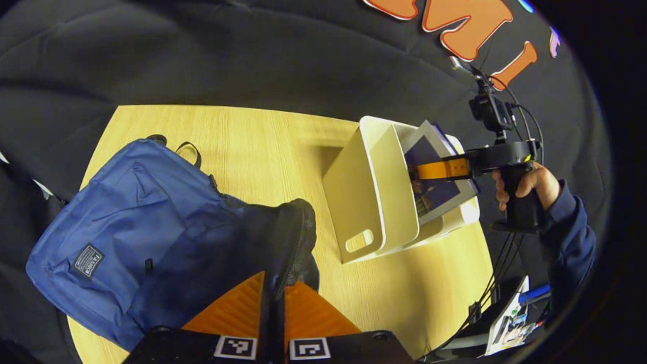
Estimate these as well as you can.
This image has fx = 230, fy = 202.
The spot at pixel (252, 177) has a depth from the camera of 45 cm.
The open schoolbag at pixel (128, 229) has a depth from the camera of 20 cm.
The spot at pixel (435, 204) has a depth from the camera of 37 cm.
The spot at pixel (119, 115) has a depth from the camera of 39 cm.
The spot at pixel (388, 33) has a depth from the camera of 35 cm.
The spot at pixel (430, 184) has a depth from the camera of 38 cm.
